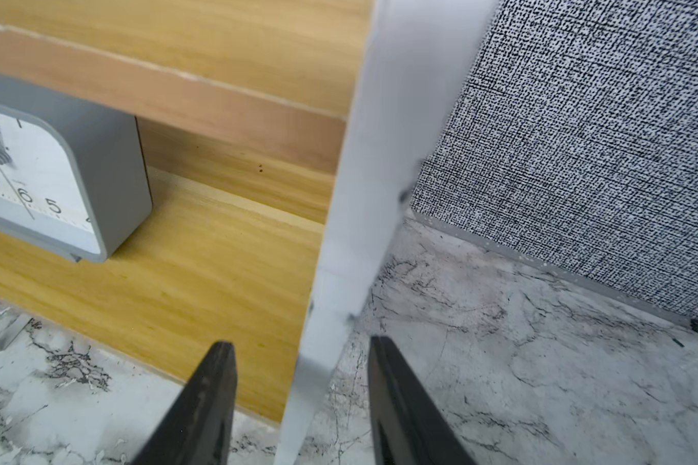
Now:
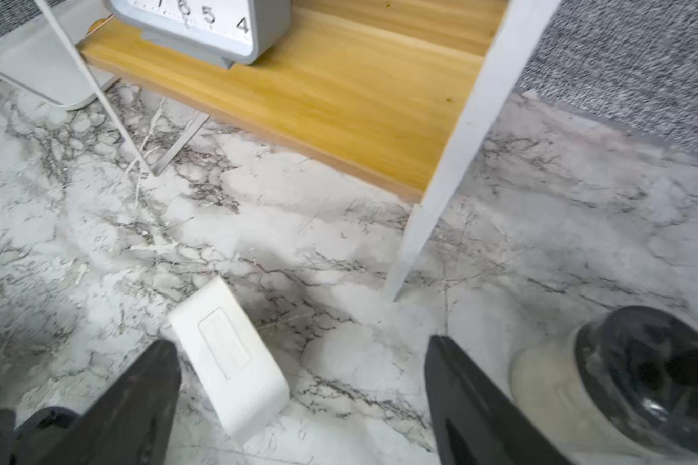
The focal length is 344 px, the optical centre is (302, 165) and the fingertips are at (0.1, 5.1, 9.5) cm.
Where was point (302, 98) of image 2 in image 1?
[160, 298]
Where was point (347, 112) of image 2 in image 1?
[208, 316]
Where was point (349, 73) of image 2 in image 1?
[215, 260]
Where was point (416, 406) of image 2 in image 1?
out of view
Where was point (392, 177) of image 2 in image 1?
[251, 406]
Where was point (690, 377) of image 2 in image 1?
out of view
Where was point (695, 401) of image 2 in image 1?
out of view
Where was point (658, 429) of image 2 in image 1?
out of view
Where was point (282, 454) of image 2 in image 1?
out of view
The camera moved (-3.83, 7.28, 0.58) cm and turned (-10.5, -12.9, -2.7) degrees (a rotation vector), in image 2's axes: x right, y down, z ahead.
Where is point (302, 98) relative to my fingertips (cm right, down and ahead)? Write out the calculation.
Same point in image 1: (160, 298)
Lens distortion: small, but non-square pixels can throw off triangulation
Depth by eye ≈ 22.6 cm
Right of the camera ≈ 0.0 cm
Down from the camera ≈ -4.1 cm
Offset = (right, down, depth) - fingertips = (0.0, -4.1, 22.6) - (0.1, 5.1, 9.5) = (-0.1, -9.2, 13.1) cm
Between the fingers? no
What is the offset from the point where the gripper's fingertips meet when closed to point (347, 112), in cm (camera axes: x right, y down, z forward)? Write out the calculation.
Same point in image 1: (208, 316)
Lens distortion: small, but non-square pixels can throw off triangulation
Depth by eye ≈ 21.7 cm
Right of the camera ≈ 2.9 cm
Down from the camera ≈ -3.1 cm
Offset = (right, down, depth) - fingertips = (2.9, -3.1, 21.7) - (0.1, 5.1, 9.5) = (2.8, -8.2, 12.2) cm
Between the fingers? no
